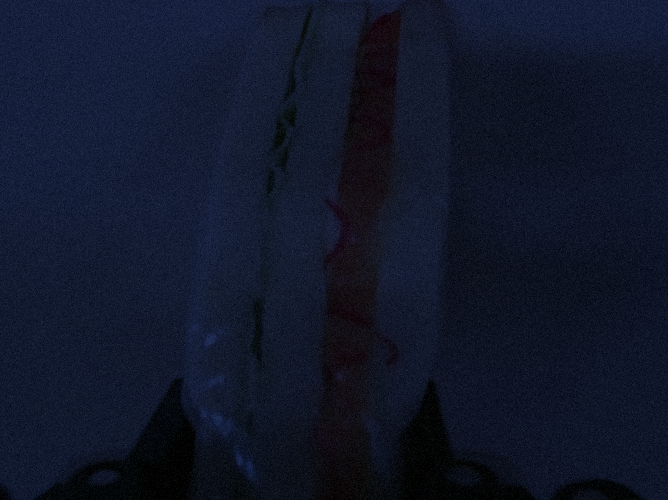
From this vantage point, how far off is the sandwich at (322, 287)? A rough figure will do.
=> 134 millimeters
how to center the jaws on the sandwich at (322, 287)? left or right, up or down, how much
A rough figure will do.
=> Right: 5 millimeters, up: 37 millimeters
